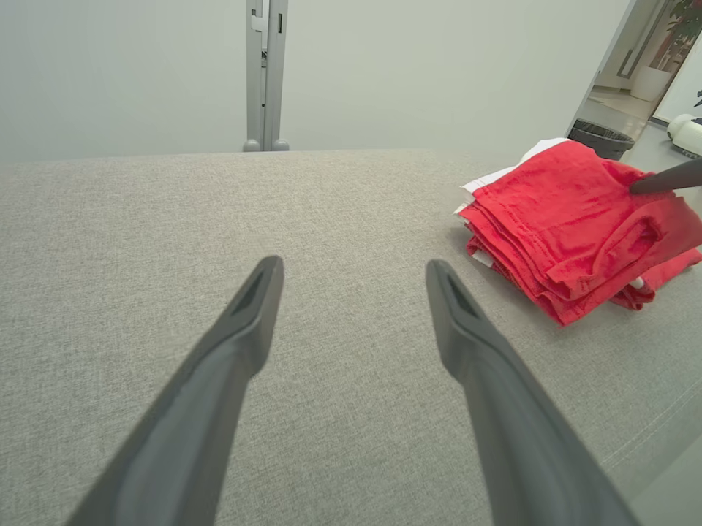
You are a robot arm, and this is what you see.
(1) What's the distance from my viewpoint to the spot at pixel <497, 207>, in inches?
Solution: 13.0 inches
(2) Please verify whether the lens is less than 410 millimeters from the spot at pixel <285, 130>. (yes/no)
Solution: no
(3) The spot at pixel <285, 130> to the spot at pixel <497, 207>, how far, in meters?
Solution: 0.651 meters
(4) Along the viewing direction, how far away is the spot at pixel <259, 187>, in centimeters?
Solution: 38.7 centimeters
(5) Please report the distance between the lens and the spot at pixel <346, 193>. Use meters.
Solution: 0.404 meters
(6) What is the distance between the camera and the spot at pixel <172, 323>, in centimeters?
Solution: 23.4 centimeters
